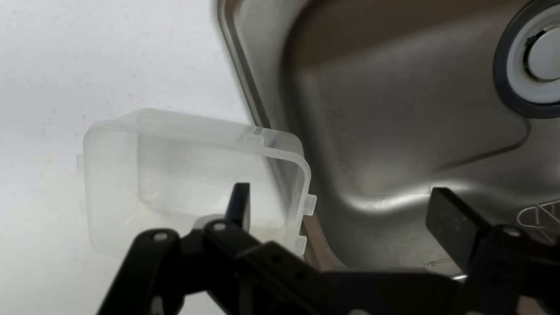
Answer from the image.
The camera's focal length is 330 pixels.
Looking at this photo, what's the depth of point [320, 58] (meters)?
Depth: 0.471 m.
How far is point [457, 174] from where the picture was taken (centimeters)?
Maybe 54.1 cm.
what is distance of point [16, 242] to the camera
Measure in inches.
The camera is 15.1 in from point [16, 242].
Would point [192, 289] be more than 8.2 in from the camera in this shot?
no
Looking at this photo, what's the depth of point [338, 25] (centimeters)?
About 45.5 cm from the camera.
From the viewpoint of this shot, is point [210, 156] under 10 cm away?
no
